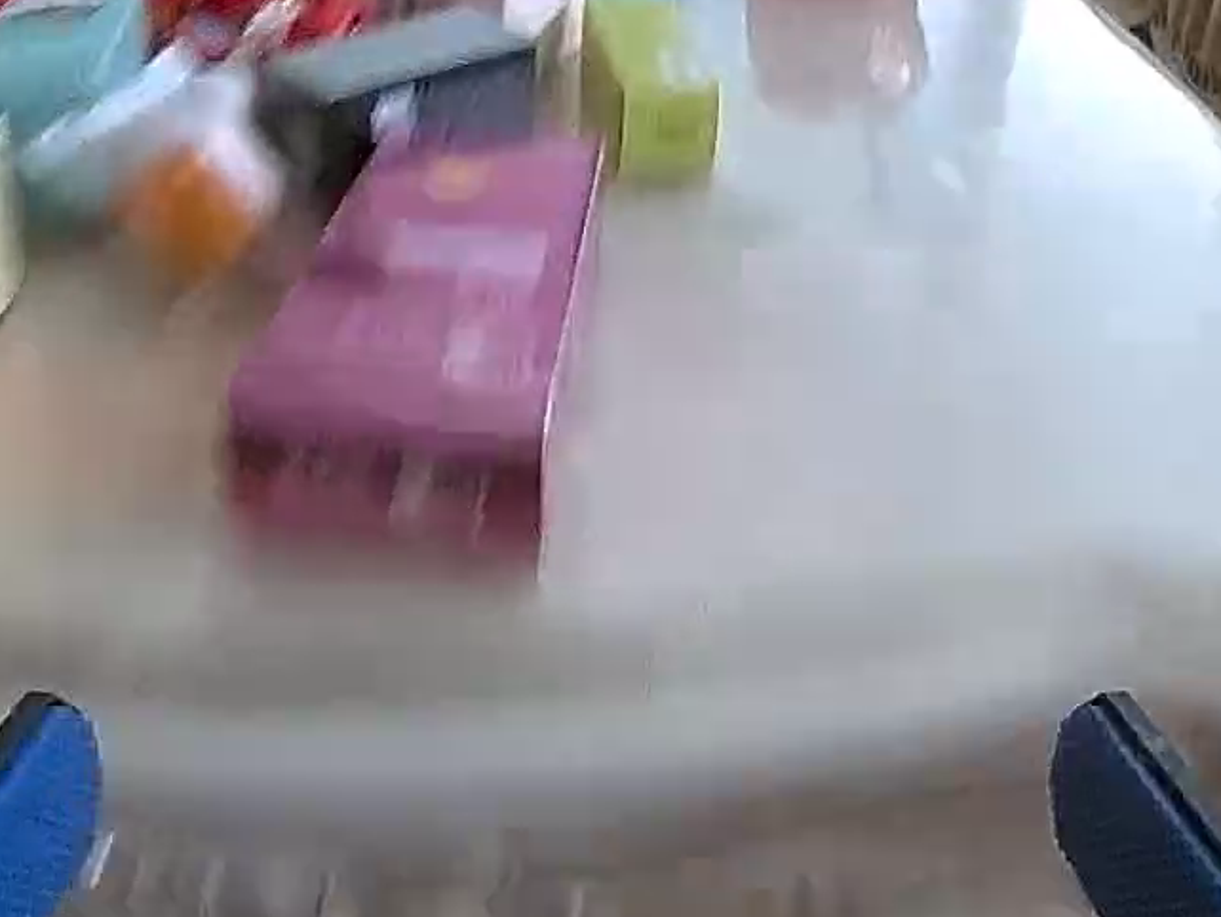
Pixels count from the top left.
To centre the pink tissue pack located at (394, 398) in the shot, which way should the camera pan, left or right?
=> left
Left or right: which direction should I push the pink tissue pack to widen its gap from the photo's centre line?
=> left
